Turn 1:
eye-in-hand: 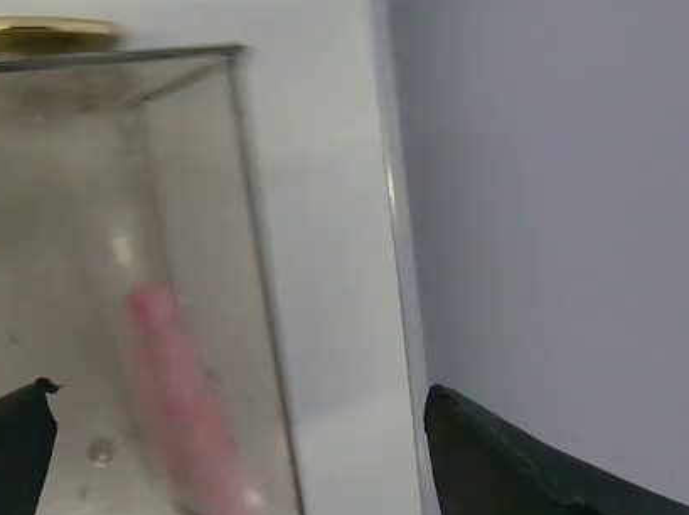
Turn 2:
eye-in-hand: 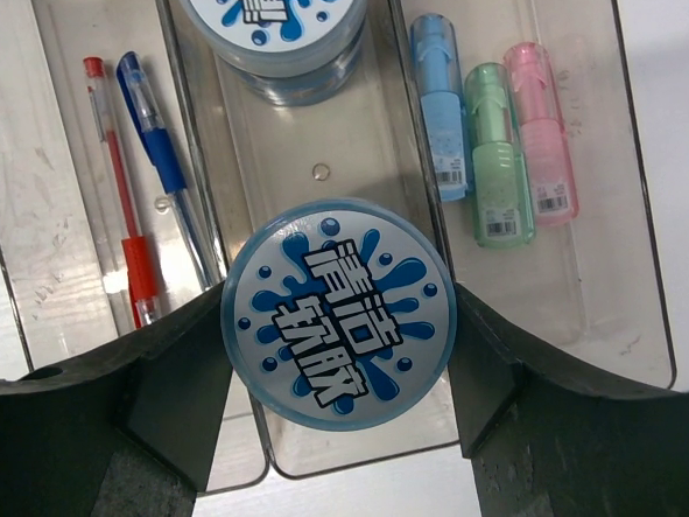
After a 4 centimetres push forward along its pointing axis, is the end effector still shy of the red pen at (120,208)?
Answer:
Yes.
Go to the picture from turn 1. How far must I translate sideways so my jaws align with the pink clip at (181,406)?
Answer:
Left: 2.3 centimetres.
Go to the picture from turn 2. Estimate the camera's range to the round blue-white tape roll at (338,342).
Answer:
Roughly 12.0 centimetres.
